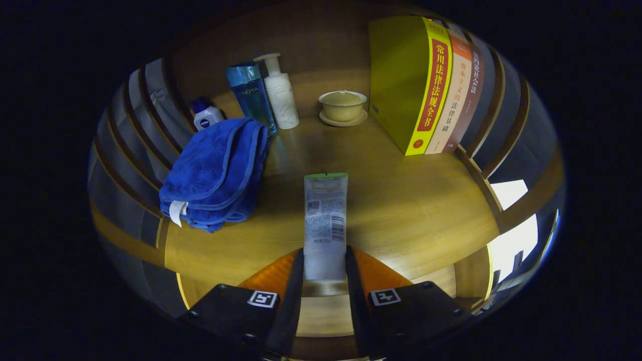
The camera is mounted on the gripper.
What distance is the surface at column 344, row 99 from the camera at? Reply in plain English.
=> Estimated at 26.8cm.
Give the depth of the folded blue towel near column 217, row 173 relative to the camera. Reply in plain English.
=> About 17.4cm from the camera.
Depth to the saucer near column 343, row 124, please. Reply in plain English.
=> It's about 30.1cm away.
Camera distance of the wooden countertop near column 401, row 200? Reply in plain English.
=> It's 21.8cm away.
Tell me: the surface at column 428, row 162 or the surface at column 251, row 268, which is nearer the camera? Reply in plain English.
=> The nearer one is the surface at column 251, row 268.
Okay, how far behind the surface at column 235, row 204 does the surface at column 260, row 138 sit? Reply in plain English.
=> The surface at column 260, row 138 is farther by 5.3cm.
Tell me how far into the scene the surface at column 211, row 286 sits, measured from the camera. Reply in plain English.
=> 15.5cm.
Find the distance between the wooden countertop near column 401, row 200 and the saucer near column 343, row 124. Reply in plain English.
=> It comes to 19.8cm.
